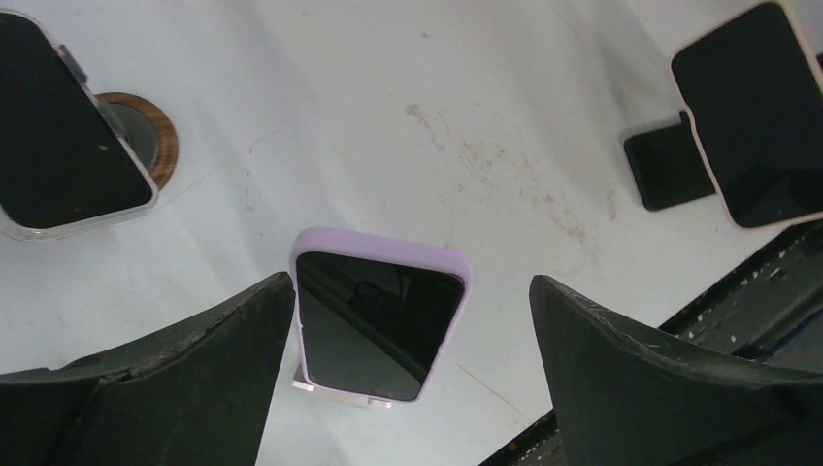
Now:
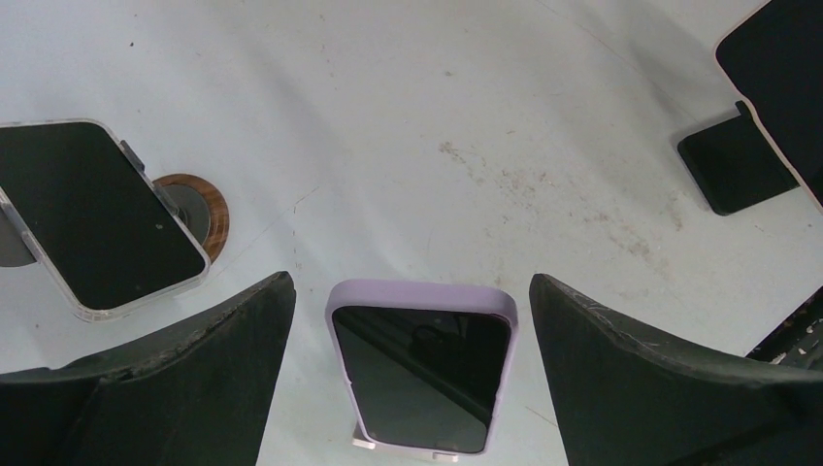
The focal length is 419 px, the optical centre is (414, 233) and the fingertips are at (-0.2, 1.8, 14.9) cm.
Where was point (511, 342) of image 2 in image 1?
[463, 299]
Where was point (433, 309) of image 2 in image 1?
[394, 263]
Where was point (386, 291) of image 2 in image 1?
[353, 242]
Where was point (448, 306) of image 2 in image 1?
[409, 261]
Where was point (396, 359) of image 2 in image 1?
[335, 311]
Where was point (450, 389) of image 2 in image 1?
[386, 343]
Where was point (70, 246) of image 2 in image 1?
out of view
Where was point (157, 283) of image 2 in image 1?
[98, 209]
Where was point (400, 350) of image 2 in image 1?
[340, 303]
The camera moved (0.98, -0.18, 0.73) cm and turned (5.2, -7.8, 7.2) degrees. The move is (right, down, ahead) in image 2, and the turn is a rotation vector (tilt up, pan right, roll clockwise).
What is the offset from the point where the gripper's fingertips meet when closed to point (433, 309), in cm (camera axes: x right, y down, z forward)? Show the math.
Same point in image 1: (394, 263)
Lens distortion: small
Corrected for the turn = (394, 263) rotated by (-5.2, 7.8, -7.2) degrees = (458, 300)
Disparity in x = 458 - 433 = 25 px
Pixels from centre = 458 - 414 = 44 px
Depth = (focal length * move right - pixels from centre * move ahead) / disparity = (419 * 0.98 - 44 * 0.73) / 25 = (410.62 - 32.12) / 25 = 378.5 / 25 = 15.1 cm
Right of the camera = (x - centre x) * depth / focal length = (433 - 414) * 15.1 / 419 = 0.7 cm
Down from the camera = (y - centre y) * depth / focal length = (309 - 233) * 15.1 / 419 = 2.7 cm
Offset = (right, down, depth) - fingertips = (0.7, 2.7, 15.1) - (-0.2, 1.8, 14.9) = (0.9, 0.9, 0.2) cm
Between the fingers? yes
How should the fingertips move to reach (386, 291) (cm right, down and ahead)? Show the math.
Same point in image 1: (353, 242)
Lens distortion: small
Corrected for the turn = (353, 242) rotated by (-5.2, 7.8, -7.2) degrees = (414, 284)
Disparity in x = 414 - 386 = 28 px
Pixels from centre = 414 - 414 = 0 px
Depth = (focal length * move right - pixels from centre * move ahead) / disparity = (419 * 0.98 - 0 * 0.73) / 28 = (410.62 - 0) / 28 = 410.62 / 28 = 14.7 cm
Right of the camera = (x - centre x) * depth / focal length = (386 - 414) * 14.7 / 419 = -1.0 cm
Down from the camera = (y - centre y) * depth / focal length = (291 - 233) * 14.7 / 419 = 2.0 cm
Offset = (right, down, depth) - fingertips = (-1.0, 2.0, 14.7) - (-0.2, 1.8, 14.9) = (-0.8, 0.2, -0.2) cm
Between the fingers? yes
